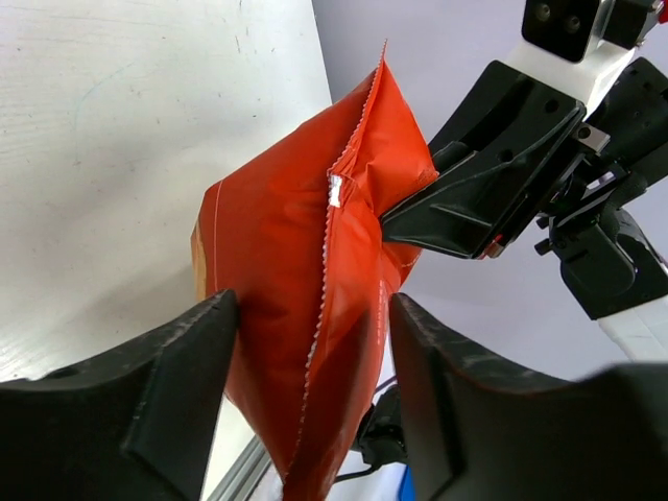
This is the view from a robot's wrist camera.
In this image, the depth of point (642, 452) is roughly thirty-two millimetres.
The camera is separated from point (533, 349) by six hundred ninety millimetres.
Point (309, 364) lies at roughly one hundred twenty-six millimetres from the camera.
